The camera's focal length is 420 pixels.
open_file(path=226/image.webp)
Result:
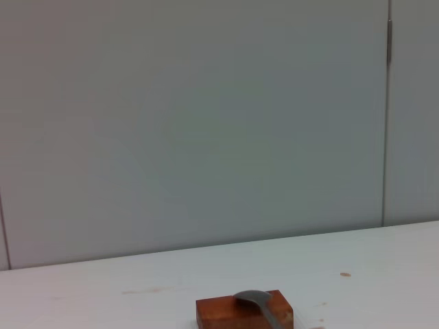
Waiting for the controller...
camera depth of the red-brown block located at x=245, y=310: 0.279 m
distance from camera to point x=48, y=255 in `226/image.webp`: 0.416 m
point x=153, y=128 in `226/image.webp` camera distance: 0.408 m
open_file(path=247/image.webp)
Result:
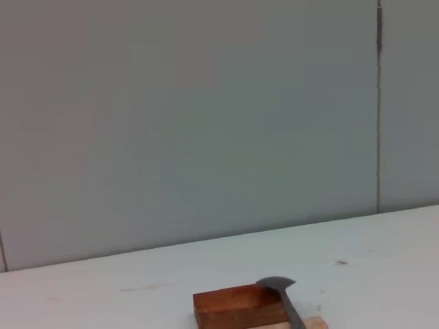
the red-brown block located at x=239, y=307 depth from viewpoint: 0.284 m
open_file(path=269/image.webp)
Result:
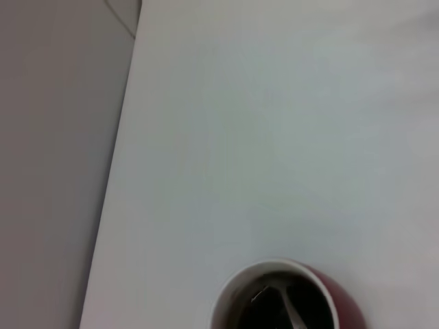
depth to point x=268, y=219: 0.360 m
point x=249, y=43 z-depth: 0.463 m
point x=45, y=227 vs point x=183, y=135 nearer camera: point x=45, y=227
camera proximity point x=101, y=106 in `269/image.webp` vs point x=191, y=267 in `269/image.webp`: point x=191, y=267 in `269/image.webp`
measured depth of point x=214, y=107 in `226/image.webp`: 0.414 m
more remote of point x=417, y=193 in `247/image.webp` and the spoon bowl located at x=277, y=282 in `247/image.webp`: point x=417, y=193 in `247/image.webp`
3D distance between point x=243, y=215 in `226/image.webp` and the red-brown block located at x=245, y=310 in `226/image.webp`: 0.173 m
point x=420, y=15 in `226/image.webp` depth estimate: 0.434 m
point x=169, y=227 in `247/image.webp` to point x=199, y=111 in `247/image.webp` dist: 0.124 m
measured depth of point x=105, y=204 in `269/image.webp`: 0.458 m
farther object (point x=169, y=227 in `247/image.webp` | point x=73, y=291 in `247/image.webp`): point x=169, y=227 in `247/image.webp`
